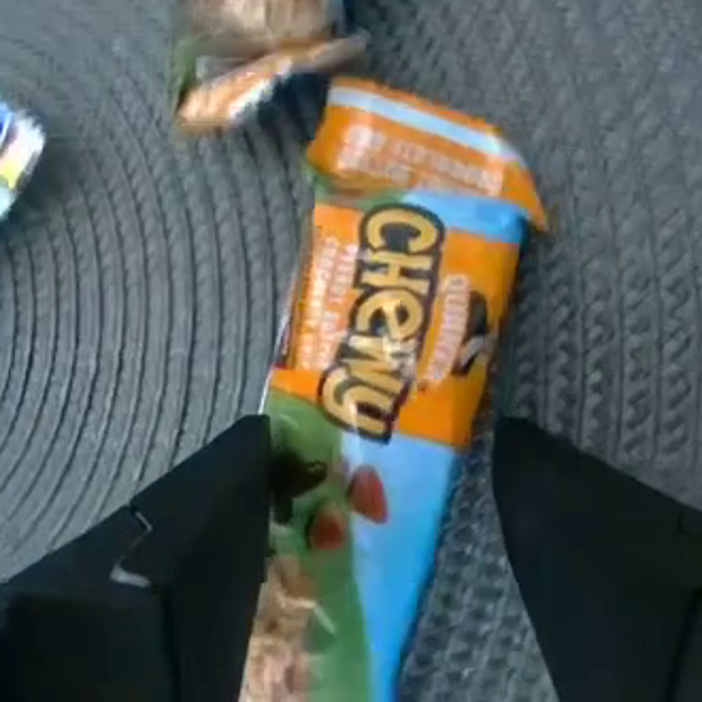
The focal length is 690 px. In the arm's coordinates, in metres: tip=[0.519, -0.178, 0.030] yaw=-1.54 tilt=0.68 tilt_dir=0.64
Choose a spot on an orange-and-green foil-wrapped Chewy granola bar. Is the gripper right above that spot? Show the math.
Orange-and-green foil-wrapped Chewy granola bar: at (377, 362)
Going straight down, the gripper lands at: (384, 445)
Gap right in the picture ~ 0.001 m
Gap up in the picture ~ 0.013 m
Picture right, in the arm's axes = (cos(yaw), sin(yaw)) = (cos(-1.54), sin(-1.54)) = (0.031, -1.000)
Picture up, in the arm's axes = (-sin(yaw), cos(yaw)) = (1.000, 0.031)
Move = gap right * picture right + gap up * picture up = 0.001 * (0.031, -1.000) + 0.013 * (1.000, 0.031) = (0.013, -0.001) m
New position = tip + move = (0.519, -0.178) + (0.013, -0.001) = (0.532, -0.179) m
Distance to move = sqrt(0.013**2 + (-0.001)**2) = 0.013 m
Lined up (within 0.02 m)? 0.013 < 0.02, so yes
